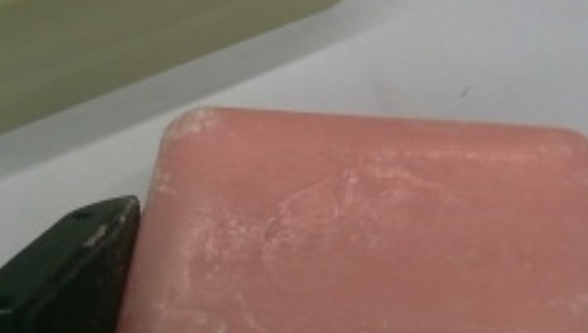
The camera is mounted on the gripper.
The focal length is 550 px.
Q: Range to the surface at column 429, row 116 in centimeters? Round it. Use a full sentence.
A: From where the picture was taken, the surface at column 429, row 116 is about 13 cm away.
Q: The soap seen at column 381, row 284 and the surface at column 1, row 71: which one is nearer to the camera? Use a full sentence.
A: From the camera's viewpoint, the closer of the soap seen at column 381, row 284 and the surface at column 1, row 71 is the soap seen at column 381, row 284.
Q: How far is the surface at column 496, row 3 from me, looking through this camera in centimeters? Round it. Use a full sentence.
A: Looking through the camera, the surface at column 496, row 3 is about 14 cm away.
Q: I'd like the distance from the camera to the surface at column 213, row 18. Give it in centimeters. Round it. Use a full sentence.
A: The distance from the camera to the surface at column 213, row 18 is 13 cm.
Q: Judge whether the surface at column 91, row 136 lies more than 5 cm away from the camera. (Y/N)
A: Y.
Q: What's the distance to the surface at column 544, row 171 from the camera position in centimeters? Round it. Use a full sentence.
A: Measured from the camera, the surface at column 544, row 171 is 8 cm away.
